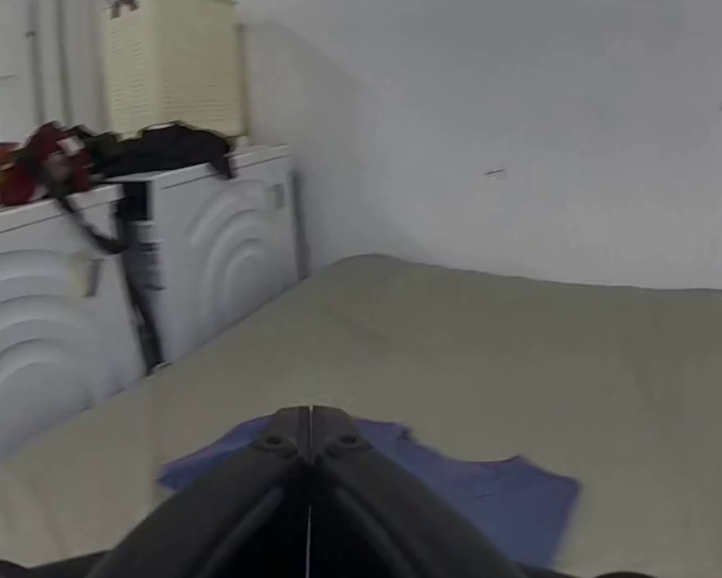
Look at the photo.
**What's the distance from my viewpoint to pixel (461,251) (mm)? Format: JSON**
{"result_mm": 1324}

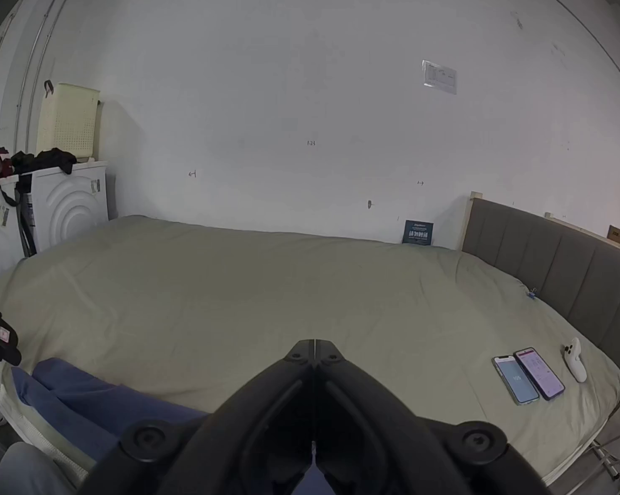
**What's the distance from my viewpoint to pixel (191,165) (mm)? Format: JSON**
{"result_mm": 1145}

